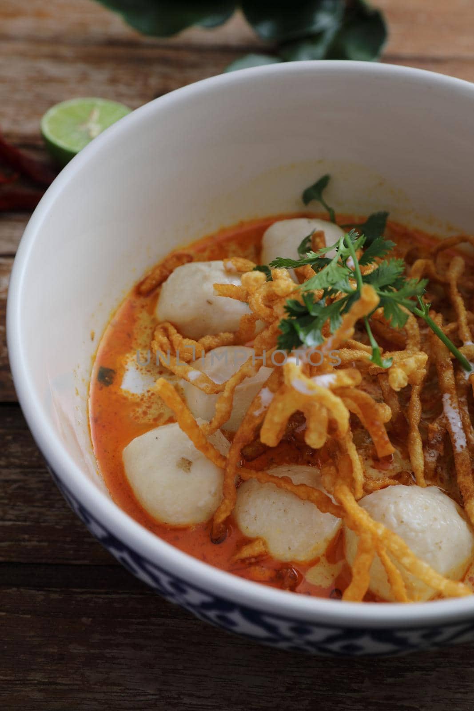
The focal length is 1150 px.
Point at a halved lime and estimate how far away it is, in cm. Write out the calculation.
Position in the image: (77, 124)
Edge pixels: (45, 142), (122, 104)
Apparent size = sqrt((122 - 45)^2 + (142 - 104)^2) = 86 px
Physical size ≈ 4.0 cm
Distance from the camera = focal length * physical size / apparent size = 1150 * 4.0 / 86 = 53.5 cm
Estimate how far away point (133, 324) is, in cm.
46.2
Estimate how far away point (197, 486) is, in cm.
40.4
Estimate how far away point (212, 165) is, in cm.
46.6
